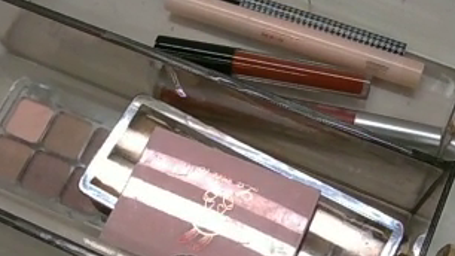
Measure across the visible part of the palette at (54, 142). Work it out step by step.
Actual span ≈ 5.2 cm
Endpoints: (32, 200), (71, 98)
Apparent span = √((71 − 32)² + (200 − 98)²) = 109 px
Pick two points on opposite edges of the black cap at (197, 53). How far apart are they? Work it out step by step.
Actual span ≈ 3.8 cm
Endpoints: (154, 45), (232, 61)
Apparent span = √((232 − 154)² + (61 − 45)²) = 80 px
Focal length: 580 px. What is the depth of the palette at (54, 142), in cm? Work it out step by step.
Depth = focal length × actual span ÷ apparent span = 580 × 5.2 ÷ 109 = 27.7 cm
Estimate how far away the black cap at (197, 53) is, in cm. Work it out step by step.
Depth = focal length × actual span ÷ apparent span = 580 × 3.8 ÷ 80 = 27.6 cm
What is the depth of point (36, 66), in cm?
28.3
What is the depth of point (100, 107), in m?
0.27
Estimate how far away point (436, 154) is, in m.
0.26
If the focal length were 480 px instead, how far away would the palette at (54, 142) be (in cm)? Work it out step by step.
Depth = focal length × actual span ÷ apparent span = 480 × 5.2 ÷ 109 = 22.9 cm
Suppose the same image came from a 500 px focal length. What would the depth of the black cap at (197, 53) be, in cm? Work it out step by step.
Depth = focal length × actual span ÷ apparent span = 500 × 3.8 ÷ 80 = 23.8 cm
